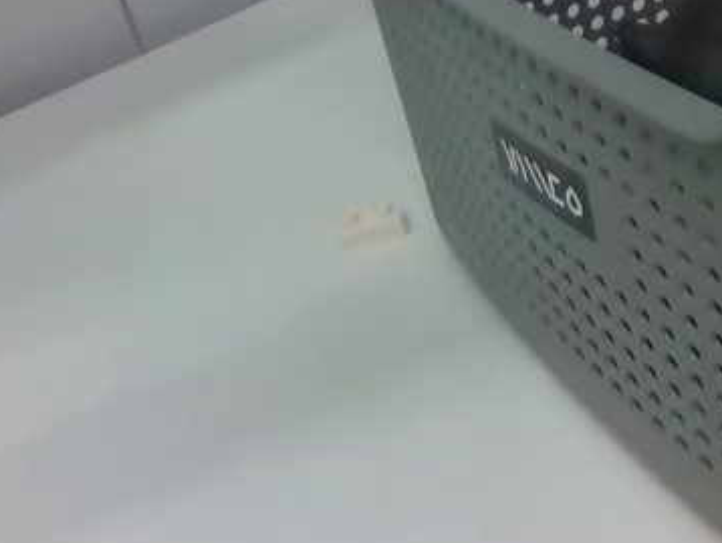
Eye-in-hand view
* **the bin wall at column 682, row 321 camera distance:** 0.320 m
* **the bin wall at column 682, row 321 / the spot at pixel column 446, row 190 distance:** 0.160 m
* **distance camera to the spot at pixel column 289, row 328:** 0.507 m
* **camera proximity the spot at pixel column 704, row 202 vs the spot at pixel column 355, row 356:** the spot at pixel column 704, row 202
